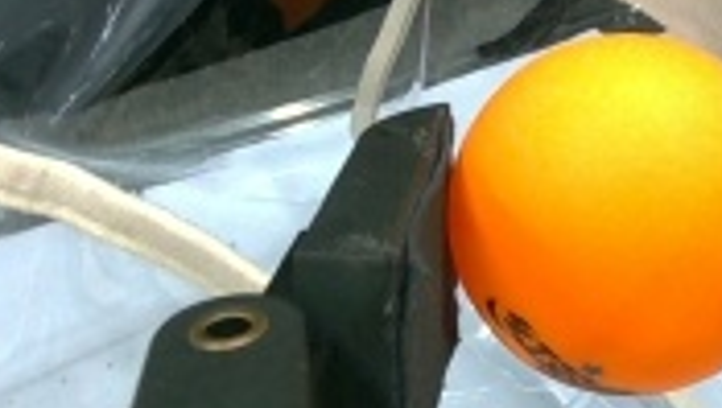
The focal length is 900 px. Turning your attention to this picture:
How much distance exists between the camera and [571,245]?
7.3 centimetres

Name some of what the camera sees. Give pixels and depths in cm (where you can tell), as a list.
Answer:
- clear plastic bag (92, 47)
- orange ball (629, 212): 7.1 cm

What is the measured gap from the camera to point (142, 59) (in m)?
0.280

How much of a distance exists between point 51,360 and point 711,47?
257 millimetres

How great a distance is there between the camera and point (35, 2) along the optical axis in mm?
247

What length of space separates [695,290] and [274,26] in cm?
24.8

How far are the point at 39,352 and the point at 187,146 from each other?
0.091 m

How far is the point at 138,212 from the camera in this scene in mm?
157

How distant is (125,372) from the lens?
13.74 inches

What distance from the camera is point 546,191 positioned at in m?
0.075

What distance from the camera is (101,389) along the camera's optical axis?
1.137 ft

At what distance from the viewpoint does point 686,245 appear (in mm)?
70

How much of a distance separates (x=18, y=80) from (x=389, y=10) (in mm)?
123

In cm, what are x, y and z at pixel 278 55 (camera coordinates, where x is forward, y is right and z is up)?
(31.8, -2.7, 5.1)

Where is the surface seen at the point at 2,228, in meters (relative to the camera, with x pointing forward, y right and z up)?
(0.398, -0.139, -0.008)
